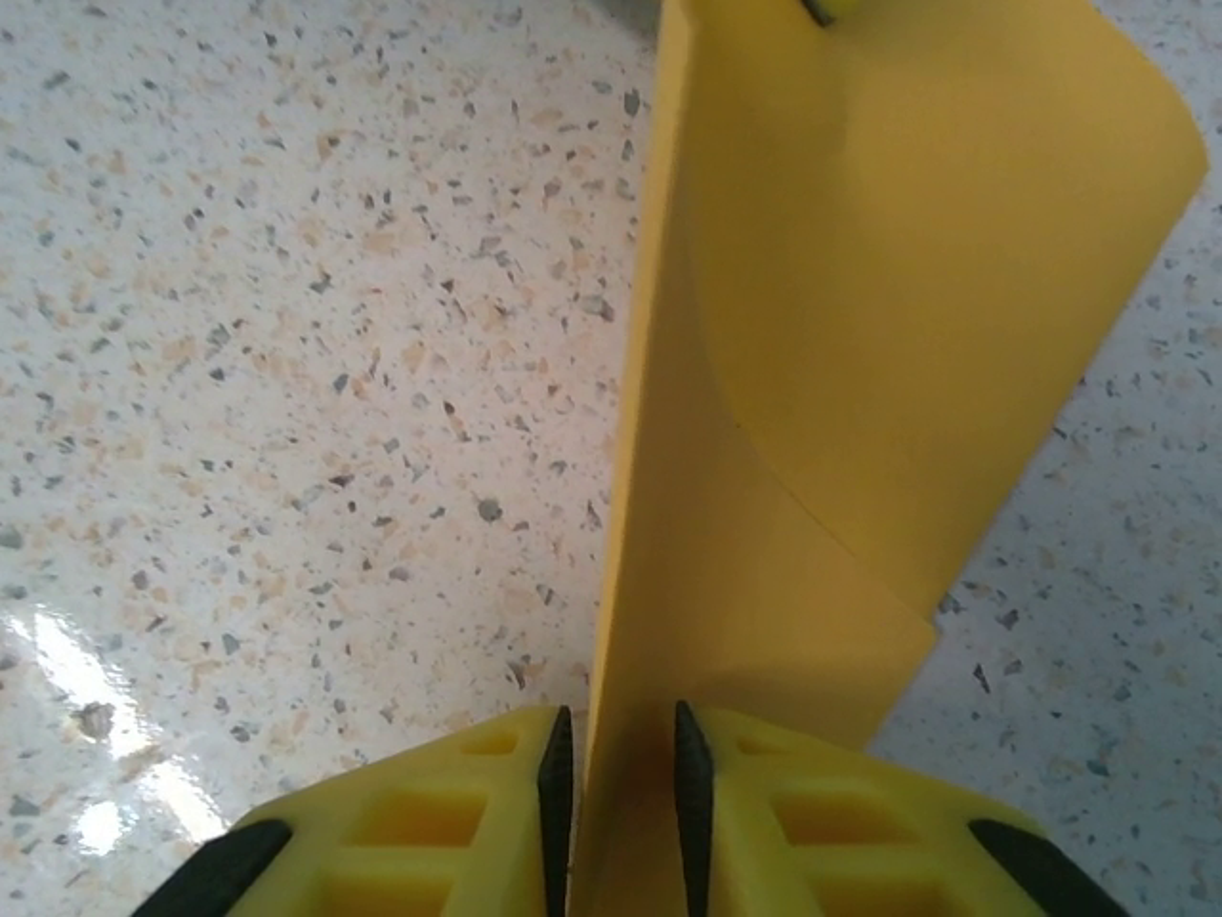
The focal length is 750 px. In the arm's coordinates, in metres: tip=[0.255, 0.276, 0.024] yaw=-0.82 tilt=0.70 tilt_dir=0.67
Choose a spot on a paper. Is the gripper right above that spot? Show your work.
Paper: pixel (841, 344)
Spot straight below the gripper: (618, 732)
Offset right in the picture ~ 0.038 m
Offset up in the picture ~ 0.059 m
Picture right, in the arm's axes = (cos(yaw), sin(yaw)) = (cos(-0.82), sin(-0.82)) = (0.682, -0.731)
Picture up, in the arm's axes = (-sin(yaw), cos(yaw)) = (0.731, 0.682)
Move = offset right * picture right + offset up * picture up = 0.038 * (0.682, -0.731) + 0.059 * (0.731, 0.682) = (0.069, 0.012) m
New position = tip + move = (0.255, 0.276) + (0.069, 0.012) = (0.324, 0.288) m
Distance to move = sqrt(0.069**2 + 0.012**2) = 0.070 m
Lined up (within 0.02 m)? 0.070 >= 0.02, so no
